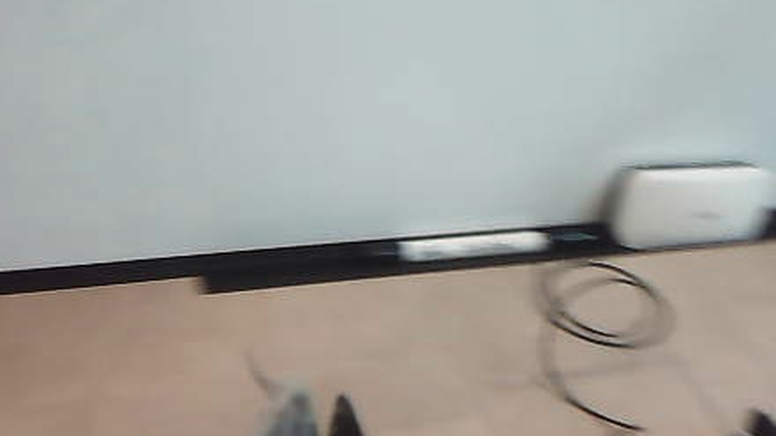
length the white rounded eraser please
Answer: 13.2cm
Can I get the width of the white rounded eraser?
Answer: 6.0cm
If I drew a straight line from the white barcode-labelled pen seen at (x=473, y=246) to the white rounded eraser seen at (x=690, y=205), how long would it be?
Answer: 16.7cm
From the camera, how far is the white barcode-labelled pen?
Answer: 56.5cm
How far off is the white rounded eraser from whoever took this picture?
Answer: 59.4cm
